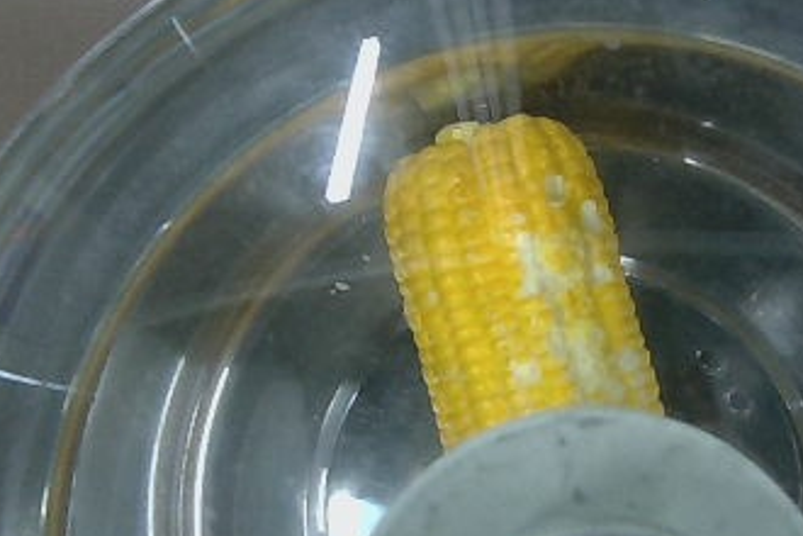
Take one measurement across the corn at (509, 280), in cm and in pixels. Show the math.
Real span ≈ 4.9 cm
Endpoints: (404, 310), (617, 250)
Span in the image = sqrt((617 - 404)^2 + (310 - 250)^2) = 221 px
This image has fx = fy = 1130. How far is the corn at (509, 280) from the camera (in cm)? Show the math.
Depth = focal length * real span / span in the image = 1130 * 4.9 / 221 = 25.1 cm
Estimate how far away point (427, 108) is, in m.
0.235
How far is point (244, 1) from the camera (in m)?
0.203
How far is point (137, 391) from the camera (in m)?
0.231
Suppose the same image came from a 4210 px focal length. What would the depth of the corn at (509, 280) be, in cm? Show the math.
Depth = focal length * real span / span in the image = 4210 * 4.9 / 221 = 93.3 cm
